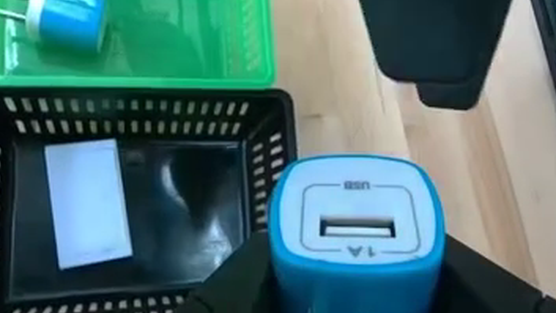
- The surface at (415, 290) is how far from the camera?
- Maybe 79 mm.
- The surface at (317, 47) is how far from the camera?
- Maybe 337 mm.
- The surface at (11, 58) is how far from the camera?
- Maybe 285 mm.
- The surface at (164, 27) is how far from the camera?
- Maybe 313 mm.
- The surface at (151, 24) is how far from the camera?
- Maybe 311 mm.
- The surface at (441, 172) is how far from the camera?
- Maybe 342 mm.
